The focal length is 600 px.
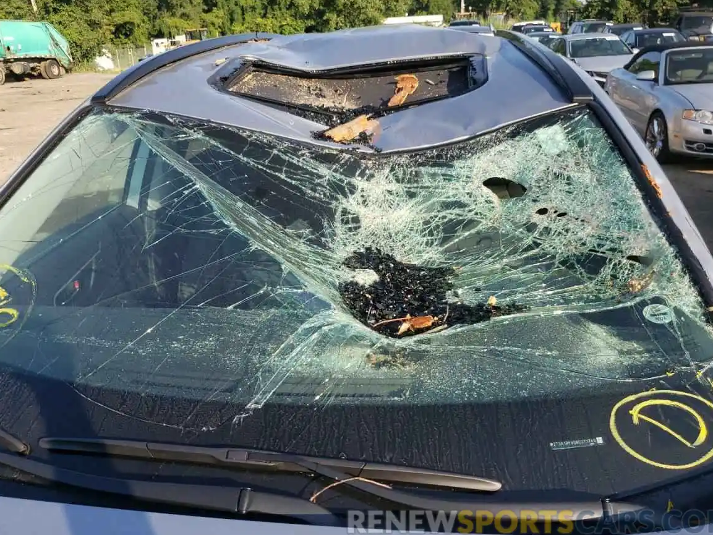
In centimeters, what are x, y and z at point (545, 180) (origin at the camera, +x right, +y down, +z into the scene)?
(60, -28, 191)

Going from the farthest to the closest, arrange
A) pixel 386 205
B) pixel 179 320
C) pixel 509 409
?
1. pixel 386 205
2. pixel 179 320
3. pixel 509 409

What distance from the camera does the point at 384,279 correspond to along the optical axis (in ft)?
5.76

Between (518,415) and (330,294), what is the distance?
634 millimetres

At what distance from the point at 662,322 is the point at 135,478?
4.02 ft

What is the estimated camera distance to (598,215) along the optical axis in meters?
1.78

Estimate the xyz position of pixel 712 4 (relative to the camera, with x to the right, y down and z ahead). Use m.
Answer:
(22.75, -16.82, 38.09)

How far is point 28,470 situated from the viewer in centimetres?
117

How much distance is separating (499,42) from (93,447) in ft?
6.29

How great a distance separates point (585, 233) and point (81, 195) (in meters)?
1.57

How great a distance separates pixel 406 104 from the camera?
202 cm

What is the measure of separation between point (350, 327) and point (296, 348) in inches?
6.5

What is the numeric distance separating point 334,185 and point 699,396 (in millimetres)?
1114

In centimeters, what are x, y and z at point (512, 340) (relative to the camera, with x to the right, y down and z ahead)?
(38, 18, 146)

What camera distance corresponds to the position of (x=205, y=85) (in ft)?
6.60

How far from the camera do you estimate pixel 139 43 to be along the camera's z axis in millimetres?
46603

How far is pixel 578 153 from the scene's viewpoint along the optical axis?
1.81 m

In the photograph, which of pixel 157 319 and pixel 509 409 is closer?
pixel 509 409

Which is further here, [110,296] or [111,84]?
[111,84]

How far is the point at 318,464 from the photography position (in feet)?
3.68

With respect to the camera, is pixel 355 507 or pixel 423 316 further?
pixel 423 316

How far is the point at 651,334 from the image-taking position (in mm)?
1427

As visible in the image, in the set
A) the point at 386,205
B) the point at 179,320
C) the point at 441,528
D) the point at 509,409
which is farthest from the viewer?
the point at 386,205
